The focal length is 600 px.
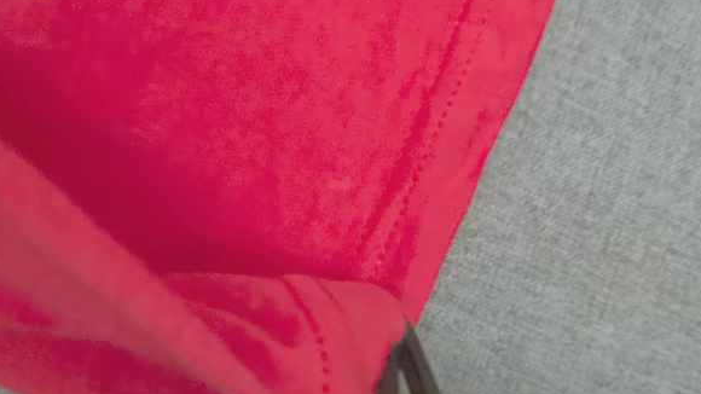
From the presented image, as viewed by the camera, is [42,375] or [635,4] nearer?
[42,375]

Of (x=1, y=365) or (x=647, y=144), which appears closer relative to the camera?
(x=1, y=365)

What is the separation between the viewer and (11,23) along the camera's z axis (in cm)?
10.8

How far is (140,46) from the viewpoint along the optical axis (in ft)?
0.363

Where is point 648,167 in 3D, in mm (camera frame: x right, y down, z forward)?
(64, -6, 126)

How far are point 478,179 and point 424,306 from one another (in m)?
0.027

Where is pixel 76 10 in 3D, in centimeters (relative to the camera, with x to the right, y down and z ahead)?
(-5.0, -3.4, 11.0)

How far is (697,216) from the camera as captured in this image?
12.7cm

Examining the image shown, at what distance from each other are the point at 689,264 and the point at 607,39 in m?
0.052

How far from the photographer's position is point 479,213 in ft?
0.389

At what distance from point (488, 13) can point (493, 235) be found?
0.045m

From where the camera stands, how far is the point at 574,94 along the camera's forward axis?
0.409ft

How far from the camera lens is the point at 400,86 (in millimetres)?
117

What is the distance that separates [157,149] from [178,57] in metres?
0.017

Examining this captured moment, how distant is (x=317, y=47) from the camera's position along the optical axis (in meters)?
0.115

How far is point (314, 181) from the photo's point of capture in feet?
0.369

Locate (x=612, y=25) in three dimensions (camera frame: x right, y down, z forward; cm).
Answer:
(5.6, -3.7, 12.8)

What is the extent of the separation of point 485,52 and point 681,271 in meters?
0.063

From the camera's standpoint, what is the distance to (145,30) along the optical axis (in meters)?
0.111
